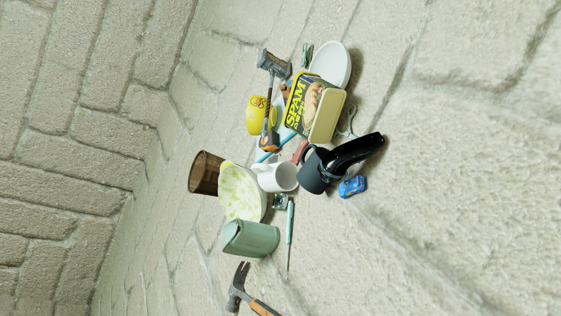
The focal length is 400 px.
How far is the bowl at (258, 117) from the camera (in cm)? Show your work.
Opposite edges: (259, 95), (259, 135)
True size across the line of sight ~ 11.5 cm
Apparent size = 135 - 95 = 40 px
Depth = focal length * true size / apparent size = 400 * 11.5 / 40 = 115.0 cm
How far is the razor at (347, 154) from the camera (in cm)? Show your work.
Opposite edges: (321, 177), (379, 132)
True size across the line of sight ~ 14.3 cm
Apparent size = sqrt((379 - 321)**2 + (177 - 132)**2) = 73 px
Depth = focal length * true size / apparent size = 400 * 14.3 / 73 = 78.4 cm
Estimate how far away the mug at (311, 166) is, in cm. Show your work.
Opposite edges: (313, 144), (313, 193)
True size across the line of sight ~ 10.8 cm
Apparent size = 193 - 144 = 49 px
Depth = focal length * true size / apparent size = 400 * 10.8 / 49 = 88.2 cm
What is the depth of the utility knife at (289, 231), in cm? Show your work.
Opposite edges: (290, 199), (286, 271)
True size across the line of sight ~ 17.1 cm
Apparent size = sqrt((290 - 286)**2 + (271 - 199)**2) = 72 px
Depth = focal length * true size / apparent size = 400 * 17.1 / 72 = 95.0 cm
